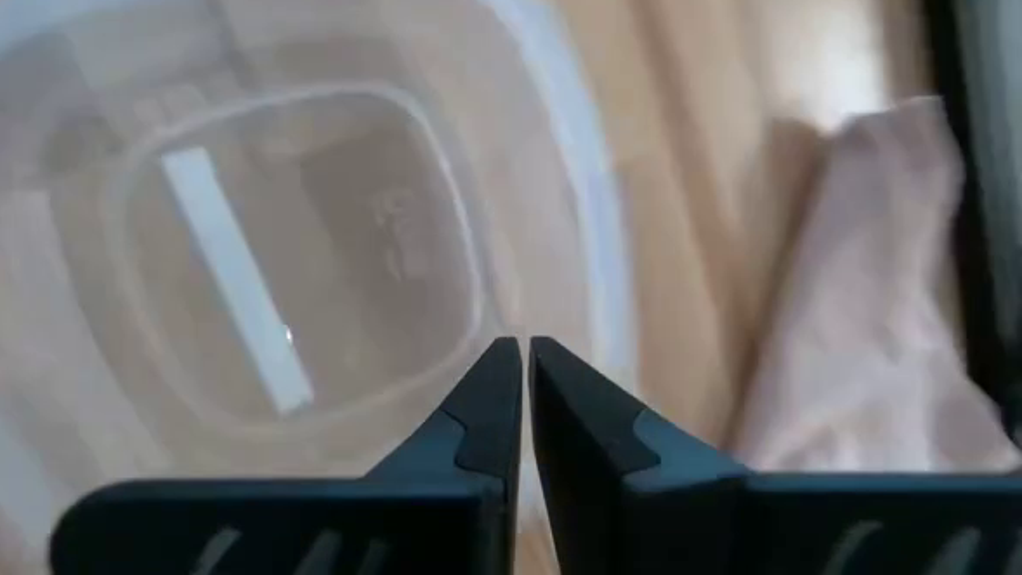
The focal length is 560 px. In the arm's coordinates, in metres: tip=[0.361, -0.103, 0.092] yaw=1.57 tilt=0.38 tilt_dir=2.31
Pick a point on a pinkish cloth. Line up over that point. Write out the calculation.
Pinkish cloth: pixel (858, 299)
Where the gripper would land: (426, 288)
Error right in the image ≈ 0.212 m
Error up in the image ≈ -0.015 m
Image right, in the arm's axes = (cos(yaw), sin(yaw)) = (cos(1.57), sin(1.57)) = (0.001, 1.000)
Image up, in the arm's axes = (-sin(yaw), cos(yaw)) = (-1.000, 0.001)
Move = error right * image right + error up * image up = 0.212 * (0.001, 1.000) + (-0.015) * (-1.000, 0.001) = (0.015, 0.212) m
Goal = tip + move = (0.361, -0.103) + (0.015, 0.212) = (0.376, 0.109) m
Distance to move = sqrt(0.015^2 + 0.212^2) = 0.213 m
Lined up already (within 0.02 m)? 0.213 >= 0.02, so no
